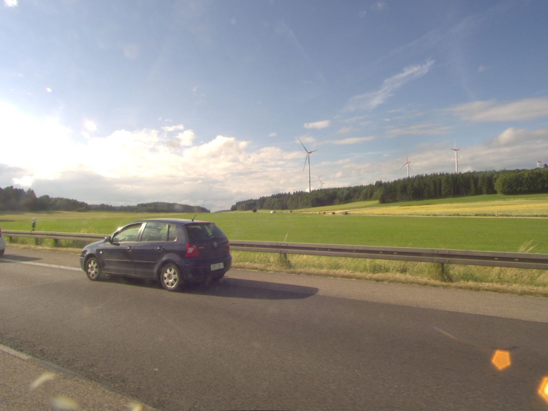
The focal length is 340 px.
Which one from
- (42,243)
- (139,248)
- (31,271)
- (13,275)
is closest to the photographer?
(139,248)

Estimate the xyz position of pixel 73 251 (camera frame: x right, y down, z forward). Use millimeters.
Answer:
(-8397, 1854, 13637)

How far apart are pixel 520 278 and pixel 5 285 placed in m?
13.2

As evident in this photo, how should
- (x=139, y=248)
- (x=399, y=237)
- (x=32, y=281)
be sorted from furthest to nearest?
(x=399, y=237), (x=32, y=281), (x=139, y=248)

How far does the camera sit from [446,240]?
37.3 meters

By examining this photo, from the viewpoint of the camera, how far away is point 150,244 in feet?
22.8

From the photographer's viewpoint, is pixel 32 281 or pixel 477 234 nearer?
pixel 32 281

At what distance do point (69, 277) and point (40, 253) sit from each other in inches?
262

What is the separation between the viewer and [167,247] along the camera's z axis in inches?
264

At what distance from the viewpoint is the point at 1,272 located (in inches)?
340

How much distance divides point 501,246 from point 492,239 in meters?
6.87

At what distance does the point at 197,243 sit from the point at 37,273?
525 centimetres

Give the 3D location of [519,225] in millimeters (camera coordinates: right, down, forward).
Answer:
(41856, 3319, 59832)

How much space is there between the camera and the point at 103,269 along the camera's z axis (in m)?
7.58

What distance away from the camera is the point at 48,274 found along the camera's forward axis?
854cm

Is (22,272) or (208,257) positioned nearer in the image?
(208,257)

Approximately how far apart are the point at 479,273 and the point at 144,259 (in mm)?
9956

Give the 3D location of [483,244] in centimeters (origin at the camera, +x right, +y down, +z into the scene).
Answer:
(1964, 352, 3276)

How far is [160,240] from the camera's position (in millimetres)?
7417

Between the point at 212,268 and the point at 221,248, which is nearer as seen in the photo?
the point at 212,268

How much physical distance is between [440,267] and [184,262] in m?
5.72

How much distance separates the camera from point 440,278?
784 centimetres

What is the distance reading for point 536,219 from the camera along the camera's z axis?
71.4 meters
